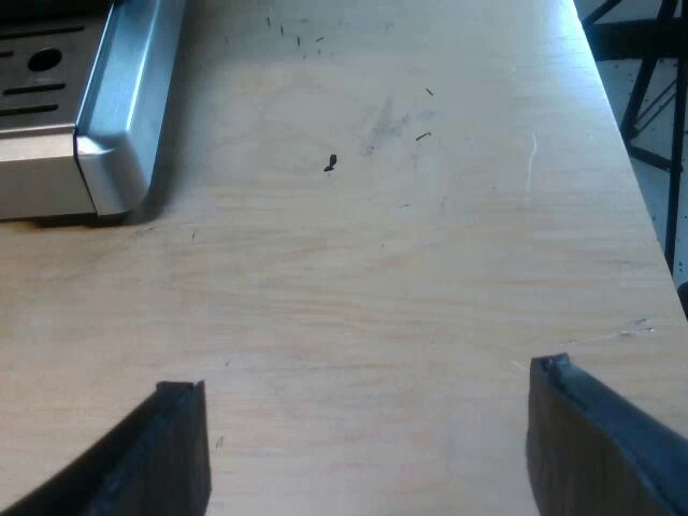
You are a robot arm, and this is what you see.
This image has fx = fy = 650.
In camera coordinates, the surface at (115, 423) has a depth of 30 centimeters.
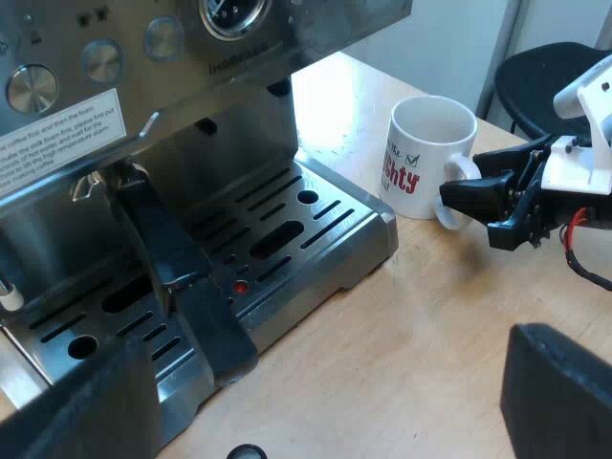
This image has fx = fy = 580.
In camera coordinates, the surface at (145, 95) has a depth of 25 centimeters.
